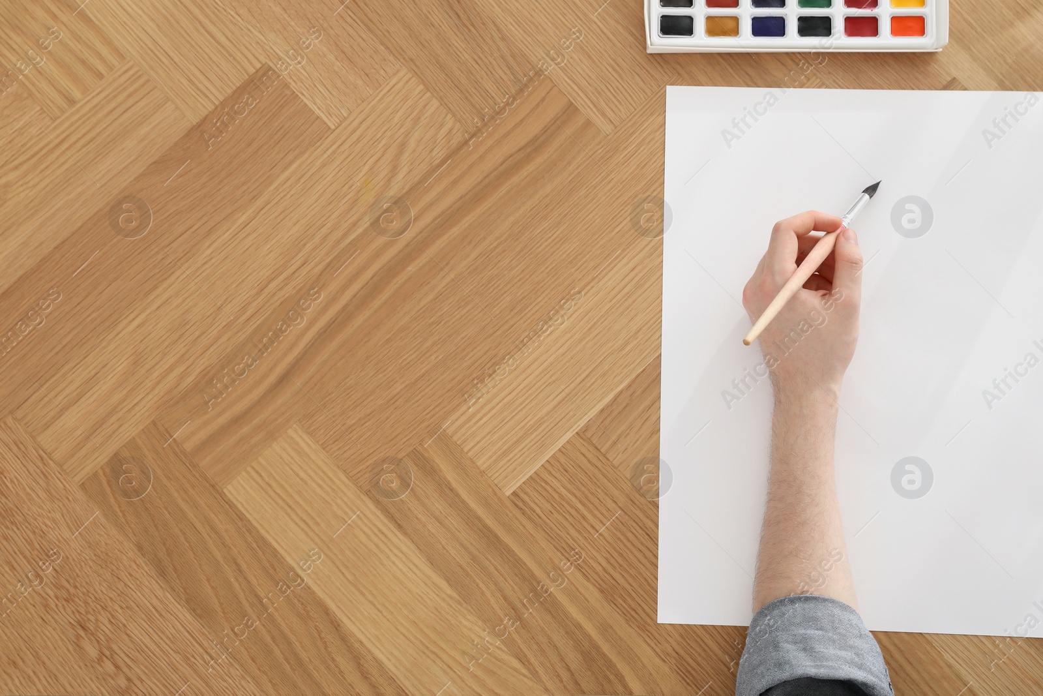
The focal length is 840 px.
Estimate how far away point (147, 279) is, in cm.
69.8
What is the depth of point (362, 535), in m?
0.684
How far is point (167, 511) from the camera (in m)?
0.690
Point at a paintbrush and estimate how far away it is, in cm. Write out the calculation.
Pixel: (809, 265)
Edges: (745, 344), (879, 182)
Span in the image = sqrt((879 - 745)^2 + (344 - 182)^2) = 210 px
Actual span: about 15.8 cm
Distance = focal length * actual span / span in the image = 840 * 15.8 / 210 = 63.2 cm
